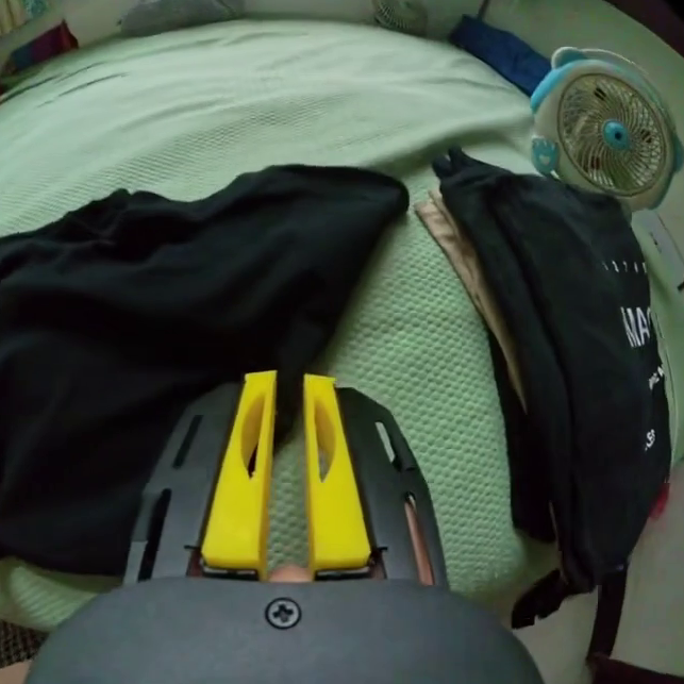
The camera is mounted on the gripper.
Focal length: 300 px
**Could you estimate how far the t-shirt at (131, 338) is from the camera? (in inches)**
5.9 in

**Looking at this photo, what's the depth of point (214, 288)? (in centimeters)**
16.2 cm

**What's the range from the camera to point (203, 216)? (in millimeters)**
186 mm

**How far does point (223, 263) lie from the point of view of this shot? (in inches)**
6.9 in

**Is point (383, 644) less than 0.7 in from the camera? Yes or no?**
no

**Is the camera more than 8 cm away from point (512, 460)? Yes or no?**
yes

